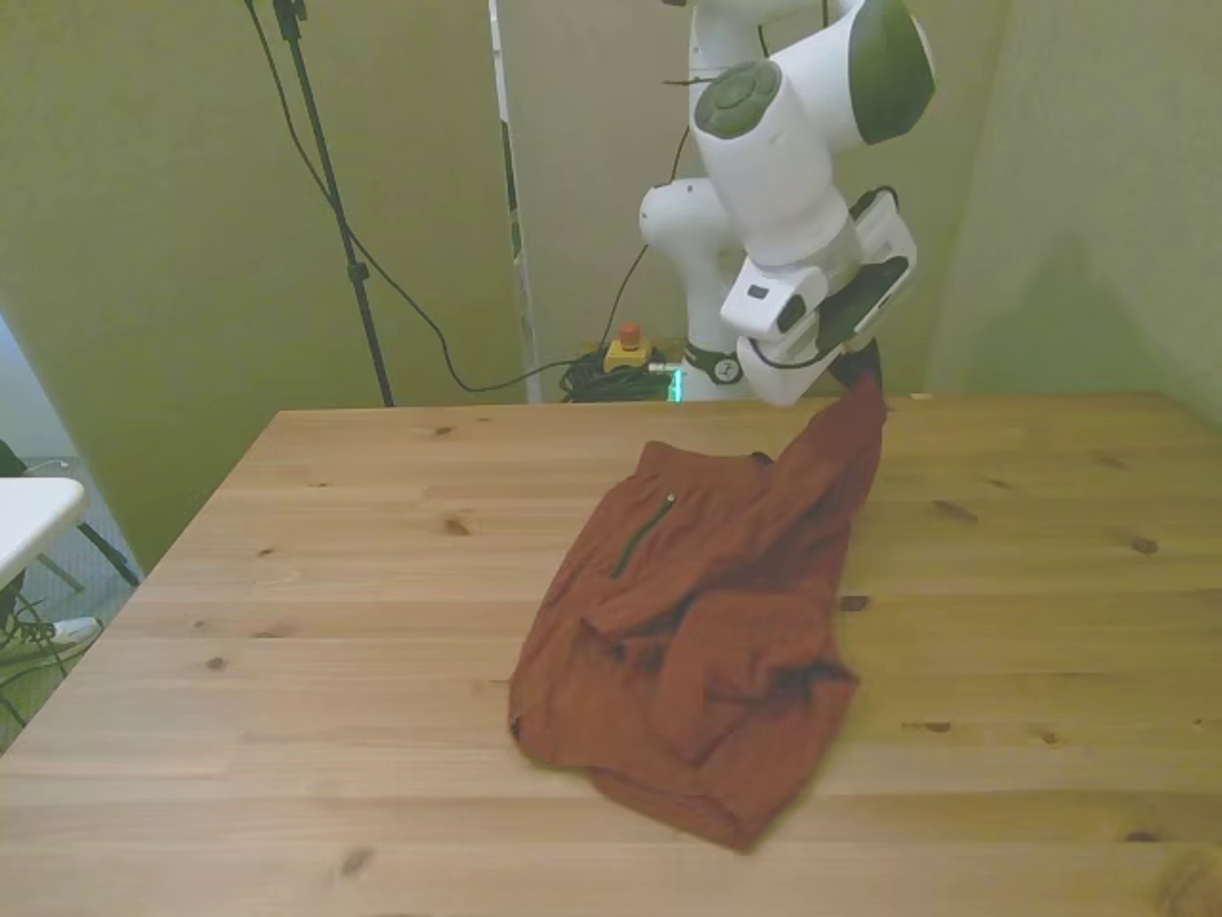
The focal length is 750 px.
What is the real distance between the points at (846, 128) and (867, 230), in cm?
9.3
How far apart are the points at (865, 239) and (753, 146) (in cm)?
17.2
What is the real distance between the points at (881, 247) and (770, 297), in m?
0.131
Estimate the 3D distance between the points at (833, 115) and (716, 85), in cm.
10.0
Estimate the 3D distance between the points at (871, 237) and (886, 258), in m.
0.033
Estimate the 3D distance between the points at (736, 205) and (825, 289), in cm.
10.5
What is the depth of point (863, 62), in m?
0.567
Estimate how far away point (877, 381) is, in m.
0.752
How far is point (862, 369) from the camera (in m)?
0.731
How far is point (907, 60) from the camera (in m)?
0.561
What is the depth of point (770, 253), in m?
0.608
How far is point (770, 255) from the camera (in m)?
0.610
